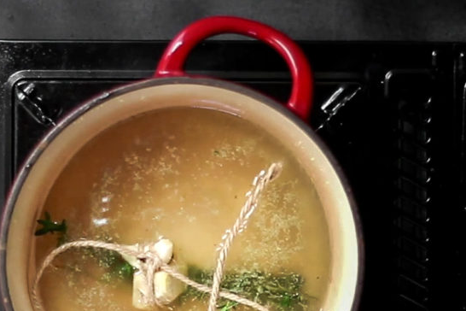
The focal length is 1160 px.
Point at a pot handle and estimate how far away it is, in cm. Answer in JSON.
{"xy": [252, 31], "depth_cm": 76.1}
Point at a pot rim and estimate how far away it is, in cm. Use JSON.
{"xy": [9, 214], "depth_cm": 73.1}
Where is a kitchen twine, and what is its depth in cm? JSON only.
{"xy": [149, 296], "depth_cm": 79.1}
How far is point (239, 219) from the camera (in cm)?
77.7
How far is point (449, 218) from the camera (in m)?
0.868
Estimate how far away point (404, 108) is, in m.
0.857
